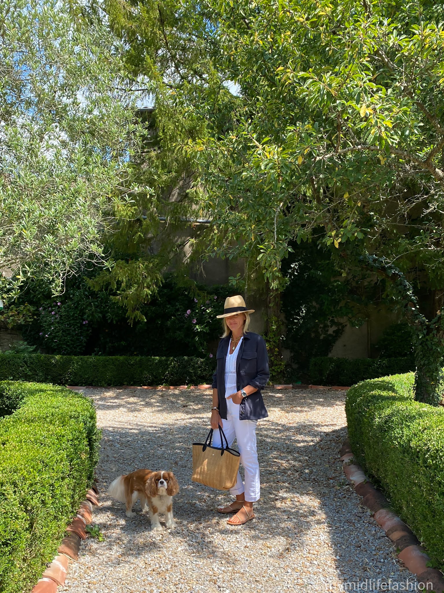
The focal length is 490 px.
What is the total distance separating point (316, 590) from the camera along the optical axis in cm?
342

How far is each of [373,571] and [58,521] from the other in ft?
7.73

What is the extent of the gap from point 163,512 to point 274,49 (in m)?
5.12

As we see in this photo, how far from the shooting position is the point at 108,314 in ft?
40.6

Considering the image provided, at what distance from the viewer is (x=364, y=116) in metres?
4.11

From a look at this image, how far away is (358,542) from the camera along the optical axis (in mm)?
4074

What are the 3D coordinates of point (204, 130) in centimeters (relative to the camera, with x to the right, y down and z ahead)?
(-28, -273, 811)

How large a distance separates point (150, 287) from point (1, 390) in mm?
3904

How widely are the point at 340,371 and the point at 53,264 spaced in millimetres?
8512

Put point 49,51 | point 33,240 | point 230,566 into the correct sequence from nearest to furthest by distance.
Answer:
point 230,566 → point 33,240 → point 49,51

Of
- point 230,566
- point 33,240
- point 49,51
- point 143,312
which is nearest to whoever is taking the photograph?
point 230,566

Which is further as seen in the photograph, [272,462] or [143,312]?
[143,312]

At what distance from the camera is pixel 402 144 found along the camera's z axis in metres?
5.24

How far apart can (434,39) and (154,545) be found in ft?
16.5

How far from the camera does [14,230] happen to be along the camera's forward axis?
15.0 ft

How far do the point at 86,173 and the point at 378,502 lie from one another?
4.59m

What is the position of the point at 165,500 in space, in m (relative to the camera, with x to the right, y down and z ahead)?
(-0.49, 1.78, 4.31)

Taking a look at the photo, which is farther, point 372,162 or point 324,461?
point 324,461

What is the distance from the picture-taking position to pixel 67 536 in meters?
4.02

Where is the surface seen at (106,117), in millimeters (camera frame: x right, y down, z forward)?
(-1454, -2253, 6215)

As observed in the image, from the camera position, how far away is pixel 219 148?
6.09 metres

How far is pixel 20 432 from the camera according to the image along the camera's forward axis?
13.4 ft
